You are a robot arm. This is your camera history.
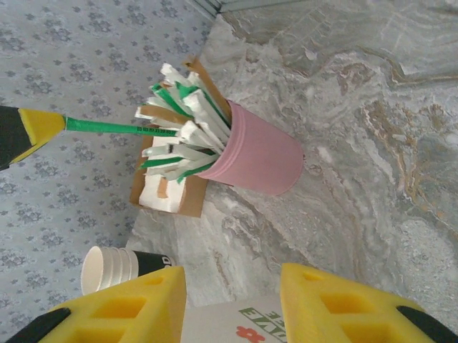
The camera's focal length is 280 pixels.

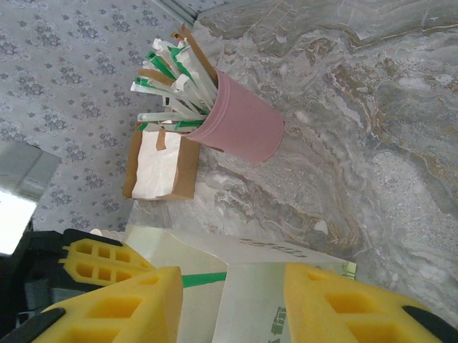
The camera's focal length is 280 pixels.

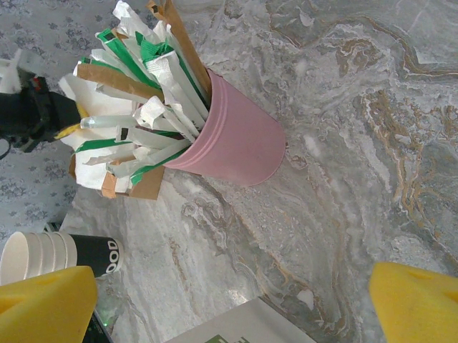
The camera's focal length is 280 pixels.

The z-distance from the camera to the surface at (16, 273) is 384 millimeters.
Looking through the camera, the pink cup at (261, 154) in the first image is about 360 millimeters away.
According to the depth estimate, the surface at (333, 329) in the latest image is 298 millimeters from the camera.
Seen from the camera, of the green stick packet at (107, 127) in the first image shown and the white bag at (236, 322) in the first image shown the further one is the green stick packet.
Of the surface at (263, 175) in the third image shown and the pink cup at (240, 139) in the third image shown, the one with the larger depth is the surface at (263, 175) in the third image shown.
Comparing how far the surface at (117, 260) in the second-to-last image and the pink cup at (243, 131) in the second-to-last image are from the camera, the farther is the pink cup at (243, 131) in the second-to-last image.
